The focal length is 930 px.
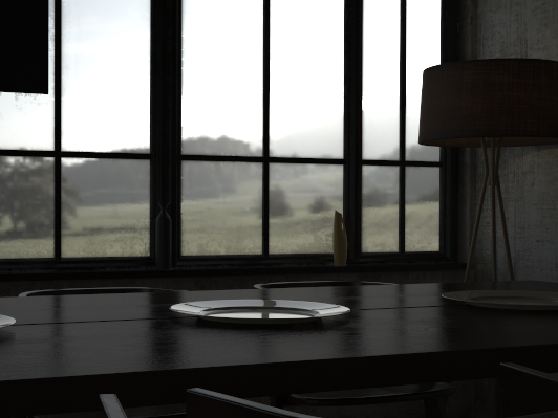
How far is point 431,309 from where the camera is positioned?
9.85 ft

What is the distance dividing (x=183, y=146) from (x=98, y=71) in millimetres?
603

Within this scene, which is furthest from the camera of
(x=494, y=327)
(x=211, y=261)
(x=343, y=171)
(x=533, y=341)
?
(x=343, y=171)

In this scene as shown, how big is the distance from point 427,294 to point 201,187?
1.83 m

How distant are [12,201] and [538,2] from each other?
3.06 m

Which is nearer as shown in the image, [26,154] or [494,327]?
[494,327]

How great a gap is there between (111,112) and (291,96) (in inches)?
42.0

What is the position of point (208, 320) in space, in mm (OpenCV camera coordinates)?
(-201, 315, 2628)

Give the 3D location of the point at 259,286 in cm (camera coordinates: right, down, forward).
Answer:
(-8, 33, 398)

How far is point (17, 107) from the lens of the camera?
454cm

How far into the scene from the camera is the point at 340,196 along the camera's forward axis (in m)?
5.43

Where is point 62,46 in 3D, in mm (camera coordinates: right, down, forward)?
(-1098, -827, 4649)

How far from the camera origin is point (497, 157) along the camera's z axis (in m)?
5.02

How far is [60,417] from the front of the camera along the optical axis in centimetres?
311

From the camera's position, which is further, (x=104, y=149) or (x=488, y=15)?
(x=488, y=15)

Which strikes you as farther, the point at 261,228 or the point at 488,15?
the point at 488,15

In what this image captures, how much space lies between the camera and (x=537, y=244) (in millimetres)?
5303

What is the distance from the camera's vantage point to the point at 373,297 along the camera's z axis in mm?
3411

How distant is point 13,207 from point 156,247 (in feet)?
2.50

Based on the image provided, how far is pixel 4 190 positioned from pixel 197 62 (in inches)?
49.5

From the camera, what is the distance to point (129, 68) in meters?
4.82

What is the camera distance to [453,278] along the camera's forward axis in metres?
5.69

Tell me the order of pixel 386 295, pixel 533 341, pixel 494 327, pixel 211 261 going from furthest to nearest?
pixel 211 261, pixel 386 295, pixel 494 327, pixel 533 341
